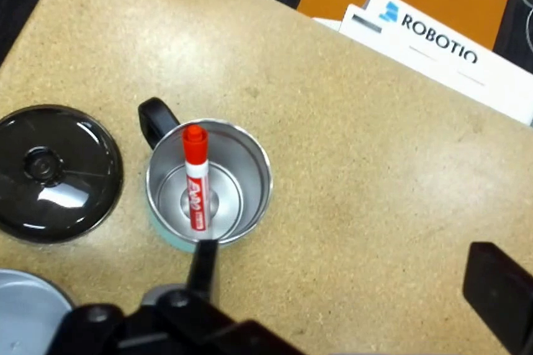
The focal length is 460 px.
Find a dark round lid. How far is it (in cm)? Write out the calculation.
Position in the image: (46, 170)
Edges: (47, 105), (47, 242)
Apparent span = 242 - 105 = 137 px
Physical span: about 11.4 cm
Depth = focal length * physical span / apparent span = 460 * 11.4 / 137 = 38.3 cm
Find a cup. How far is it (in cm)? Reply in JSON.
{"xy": [239, 171], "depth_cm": 37.8}
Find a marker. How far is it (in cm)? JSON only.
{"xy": [195, 135], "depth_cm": 28.5}
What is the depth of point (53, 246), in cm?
38.4
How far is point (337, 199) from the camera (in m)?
0.440
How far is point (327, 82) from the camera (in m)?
0.457
